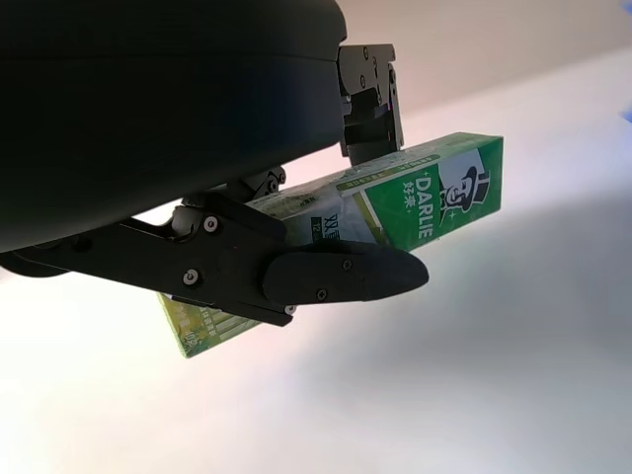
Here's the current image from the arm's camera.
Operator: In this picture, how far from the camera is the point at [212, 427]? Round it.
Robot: roughly 0.18 m
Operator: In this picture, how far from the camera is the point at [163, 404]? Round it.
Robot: roughly 0.20 m
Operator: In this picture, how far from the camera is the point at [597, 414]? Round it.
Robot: roughly 0.12 m
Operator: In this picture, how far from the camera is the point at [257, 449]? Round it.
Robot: roughly 0.16 m
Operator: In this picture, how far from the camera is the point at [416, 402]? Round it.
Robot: roughly 0.15 m
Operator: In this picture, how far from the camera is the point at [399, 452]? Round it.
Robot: roughly 0.14 m
